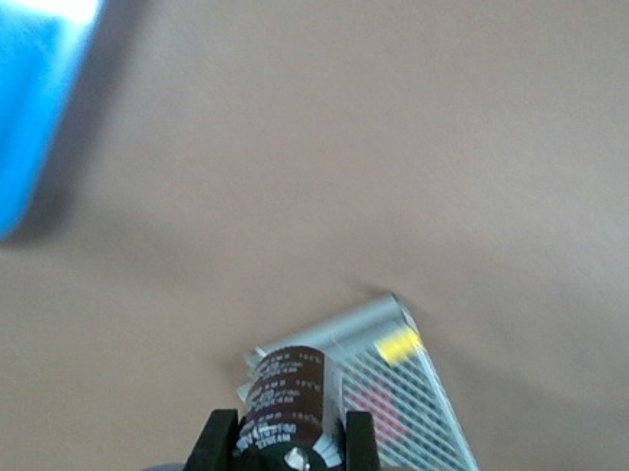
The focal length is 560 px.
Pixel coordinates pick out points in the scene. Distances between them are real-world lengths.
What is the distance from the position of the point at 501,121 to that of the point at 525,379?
15.3cm

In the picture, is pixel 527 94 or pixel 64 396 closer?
pixel 527 94

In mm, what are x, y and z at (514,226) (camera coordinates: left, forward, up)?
(-114, 316, 5)

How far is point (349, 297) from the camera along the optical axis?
32.4 cm

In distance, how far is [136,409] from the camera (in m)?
0.34

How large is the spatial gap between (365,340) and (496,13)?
0.19 metres

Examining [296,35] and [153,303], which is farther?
[153,303]

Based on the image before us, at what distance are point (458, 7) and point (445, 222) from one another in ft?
0.38

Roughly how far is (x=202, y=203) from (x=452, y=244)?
14.3 cm

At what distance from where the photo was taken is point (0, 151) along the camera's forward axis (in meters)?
0.31

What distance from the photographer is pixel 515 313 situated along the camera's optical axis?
32.4 centimetres

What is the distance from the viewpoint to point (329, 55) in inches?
11.95

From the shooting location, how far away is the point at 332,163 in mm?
312

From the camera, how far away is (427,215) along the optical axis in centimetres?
31.6

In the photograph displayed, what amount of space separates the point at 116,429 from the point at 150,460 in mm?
29

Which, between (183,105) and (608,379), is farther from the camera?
(608,379)

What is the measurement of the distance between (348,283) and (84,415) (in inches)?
7.10

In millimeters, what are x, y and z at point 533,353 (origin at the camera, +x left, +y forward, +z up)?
(-130, 328, -71)

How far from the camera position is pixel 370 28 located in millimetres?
301

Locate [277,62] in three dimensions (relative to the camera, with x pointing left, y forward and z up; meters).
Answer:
(0.020, 0.304, 0.093)

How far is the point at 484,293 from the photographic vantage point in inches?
12.71
